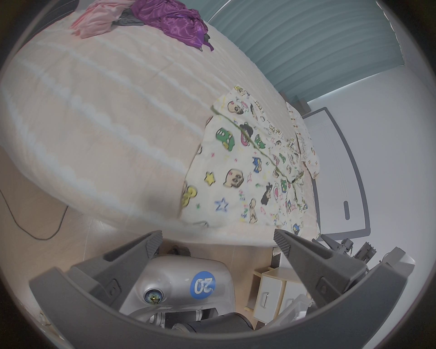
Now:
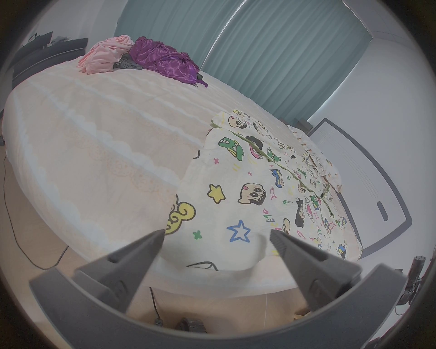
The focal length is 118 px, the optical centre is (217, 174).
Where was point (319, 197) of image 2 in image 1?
[290, 182]
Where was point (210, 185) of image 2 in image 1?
[207, 172]
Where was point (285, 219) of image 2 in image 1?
[252, 199]
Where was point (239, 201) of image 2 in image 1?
[224, 184]
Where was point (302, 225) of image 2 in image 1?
[265, 203]
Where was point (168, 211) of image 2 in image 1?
[181, 192]
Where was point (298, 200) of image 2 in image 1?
[268, 184]
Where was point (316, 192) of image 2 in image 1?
[289, 177]
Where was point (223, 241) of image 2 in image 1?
[211, 210]
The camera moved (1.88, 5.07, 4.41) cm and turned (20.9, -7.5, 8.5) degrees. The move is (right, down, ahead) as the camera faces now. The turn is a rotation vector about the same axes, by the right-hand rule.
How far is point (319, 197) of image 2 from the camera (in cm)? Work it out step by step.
Match in image 1: (290, 182)
Lens distortion: too large to triangulate
Estimated depth ≈ 30.4 cm
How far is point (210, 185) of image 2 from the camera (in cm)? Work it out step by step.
Match in image 1: (207, 172)
Lens distortion: small
Corrected for the turn = (207, 172) rotated by (-20.9, 7.5, -8.5) degrees = (226, 217)
Parallax in y = 217 - 185 = 32 px
Pixels from centre = 217 - 174 = 43 px
Depth = (focal length · move down - pixels from centre · move ahead) / parallax = (118 · 5.07 - 43 · 4.41) / 32 = (598.26 - 189.63) / 32 = 408.63 / 32 = 12.8 cm
